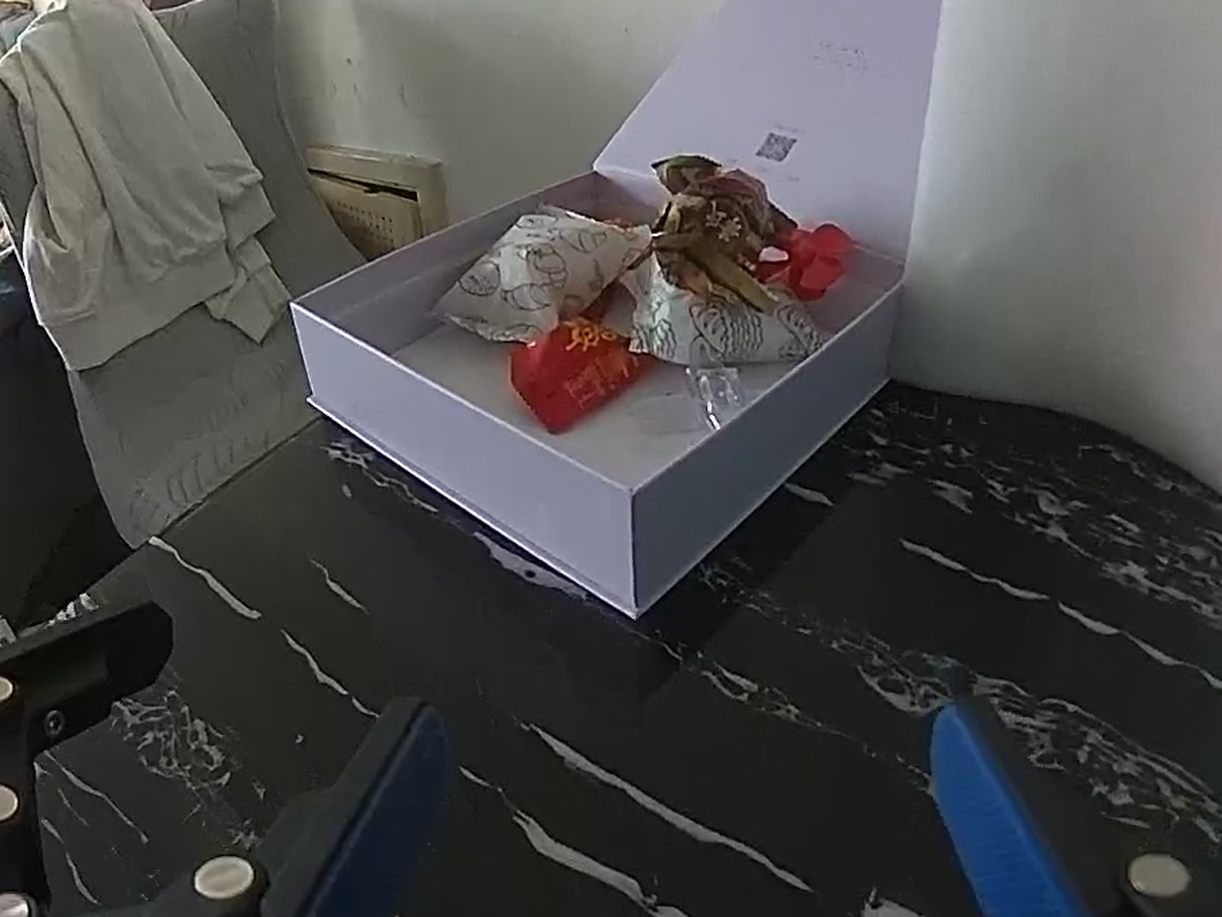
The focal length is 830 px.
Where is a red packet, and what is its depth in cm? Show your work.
Pixel: (578, 376)
Edges: (548, 329), (604, 405)
Apparent size = sqrt((604 - 548)^2 + (405 - 329)^2) = 94 px
Actual size ≈ 4.5 cm
Distance = focal length * actual size / apparent size = 830 * 4.5 / 94 = 39.7 cm
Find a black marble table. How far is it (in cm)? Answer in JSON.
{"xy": [764, 835], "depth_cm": 23.5}
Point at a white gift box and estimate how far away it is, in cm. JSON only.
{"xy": [481, 416], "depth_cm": 29.6}
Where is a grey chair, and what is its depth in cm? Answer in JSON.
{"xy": [184, 308], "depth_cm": 80.7}
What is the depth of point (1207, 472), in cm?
36.2
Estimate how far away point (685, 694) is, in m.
0.274
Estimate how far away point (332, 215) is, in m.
1.076
